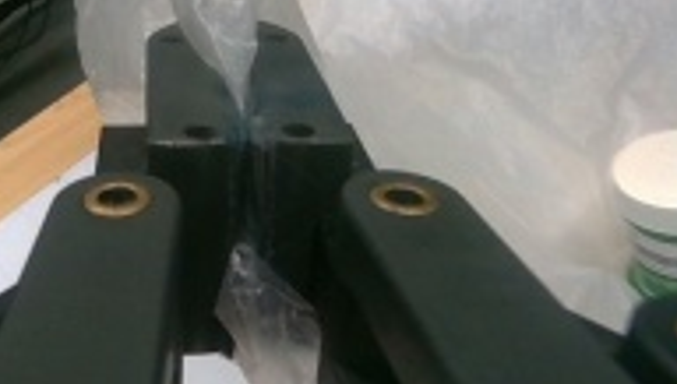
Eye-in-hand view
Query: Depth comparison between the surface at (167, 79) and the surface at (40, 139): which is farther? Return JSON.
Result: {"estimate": "surface at (40, 139)"}
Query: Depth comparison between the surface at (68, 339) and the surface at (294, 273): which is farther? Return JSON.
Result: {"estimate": "surface at (294, 273)"}
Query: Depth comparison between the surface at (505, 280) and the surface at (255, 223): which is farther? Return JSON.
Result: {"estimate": "surface at (255, 223)"}
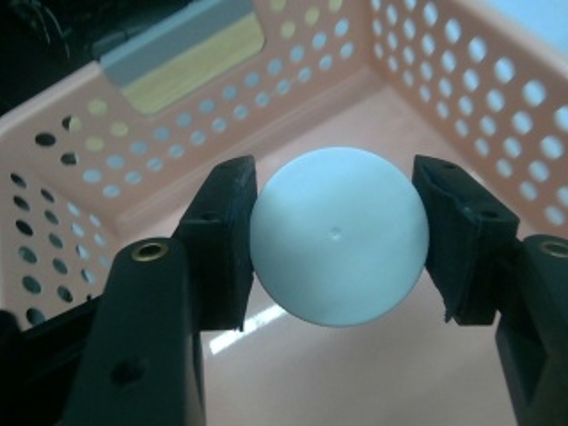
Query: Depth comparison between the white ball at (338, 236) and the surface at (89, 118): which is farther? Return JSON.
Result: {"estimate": "surface at (89, 118)"}
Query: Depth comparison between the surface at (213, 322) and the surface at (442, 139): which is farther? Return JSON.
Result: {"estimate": "surface at (442, 139)"}
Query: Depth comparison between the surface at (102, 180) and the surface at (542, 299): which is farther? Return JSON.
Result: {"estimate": "surface at (102, 180)"}
